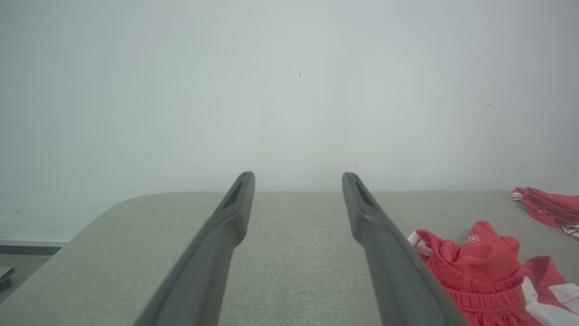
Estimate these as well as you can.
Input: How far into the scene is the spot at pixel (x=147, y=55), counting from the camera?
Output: around 51.6 cm
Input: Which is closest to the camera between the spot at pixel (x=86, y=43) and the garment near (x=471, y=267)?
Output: the garment near (x=471, y=267)
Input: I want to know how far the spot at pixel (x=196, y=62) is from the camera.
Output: around 53.1 cm
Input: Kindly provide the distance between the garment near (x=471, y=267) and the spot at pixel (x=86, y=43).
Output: around 84.4 cm
